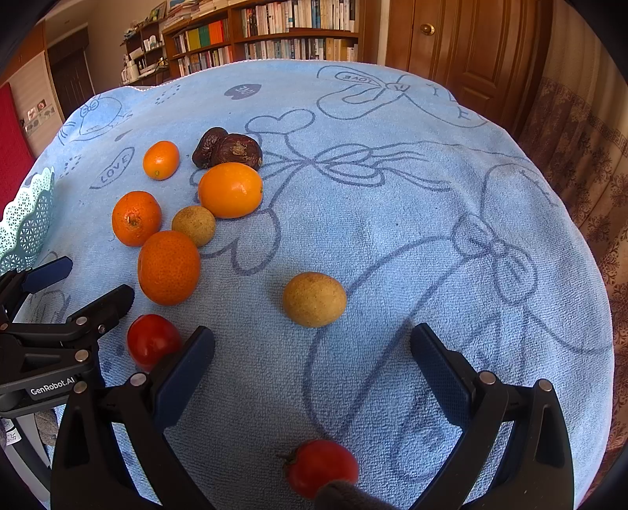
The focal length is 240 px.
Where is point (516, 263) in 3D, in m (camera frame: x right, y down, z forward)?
(0.135, 0.004, 0.117)

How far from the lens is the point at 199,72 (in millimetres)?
374

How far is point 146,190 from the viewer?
0.591 ft

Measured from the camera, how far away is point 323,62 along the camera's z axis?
0.37 meters

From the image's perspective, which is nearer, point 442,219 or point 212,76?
point 442,219

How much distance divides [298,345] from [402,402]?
5.6cm

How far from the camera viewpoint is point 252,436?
0.08 meters

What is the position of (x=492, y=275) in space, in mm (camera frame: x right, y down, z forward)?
(112, 11, 119)

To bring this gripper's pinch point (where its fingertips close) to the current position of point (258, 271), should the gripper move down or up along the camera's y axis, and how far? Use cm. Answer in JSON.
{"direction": "up", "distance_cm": 2.9}

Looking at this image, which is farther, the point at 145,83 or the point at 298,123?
the point at 145,83

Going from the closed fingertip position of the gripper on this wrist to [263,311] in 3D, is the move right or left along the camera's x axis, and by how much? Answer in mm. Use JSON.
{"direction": "left", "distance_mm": 25}

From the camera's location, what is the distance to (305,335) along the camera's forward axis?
0.11 m

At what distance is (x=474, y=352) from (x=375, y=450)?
0.07 metres

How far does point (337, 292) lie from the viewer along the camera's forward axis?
0.338ft

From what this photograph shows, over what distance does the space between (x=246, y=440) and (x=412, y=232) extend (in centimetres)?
14.8

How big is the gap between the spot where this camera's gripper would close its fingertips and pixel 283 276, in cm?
3.1

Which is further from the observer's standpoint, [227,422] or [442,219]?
[442,219]

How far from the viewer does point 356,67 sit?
1.180 feet

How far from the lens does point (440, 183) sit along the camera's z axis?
0.17m

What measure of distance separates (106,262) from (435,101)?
0.45 meters

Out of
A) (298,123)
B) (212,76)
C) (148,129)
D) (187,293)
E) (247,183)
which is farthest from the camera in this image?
(212,76)

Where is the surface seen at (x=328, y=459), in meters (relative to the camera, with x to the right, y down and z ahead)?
(0.006, 0.073, 0.066)

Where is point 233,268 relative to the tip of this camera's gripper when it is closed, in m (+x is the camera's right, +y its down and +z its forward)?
(-0.045, -0.031, 0.003)

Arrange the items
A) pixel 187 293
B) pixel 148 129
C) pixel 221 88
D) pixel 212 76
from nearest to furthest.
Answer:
1. pixel 187 293
2. pixel 148 129
3. pixel 221 88
4. pixel 212 76

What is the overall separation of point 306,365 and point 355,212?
99mm

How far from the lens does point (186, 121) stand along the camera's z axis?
0.844 feet

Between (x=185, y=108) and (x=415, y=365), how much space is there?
1.404 feet
